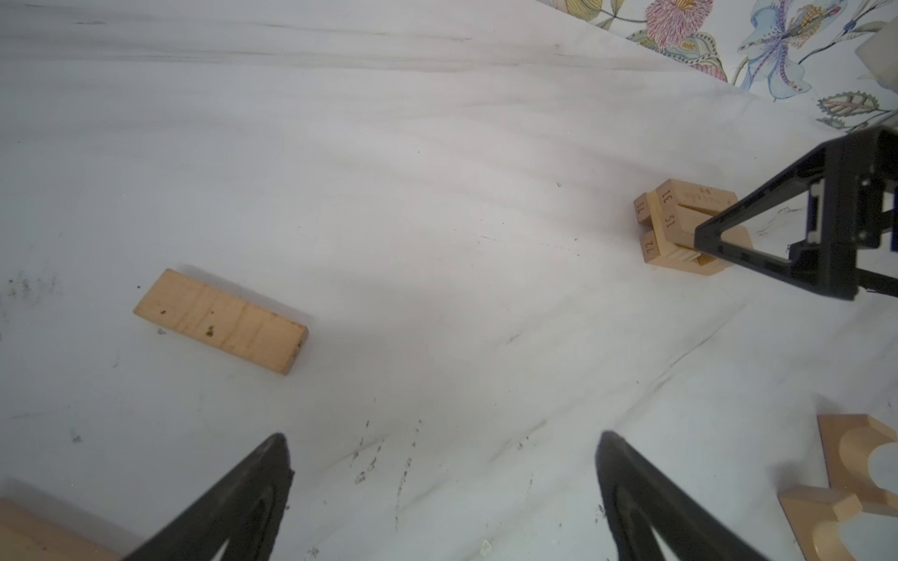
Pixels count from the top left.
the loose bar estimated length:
78 mm.
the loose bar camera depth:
160 mm.
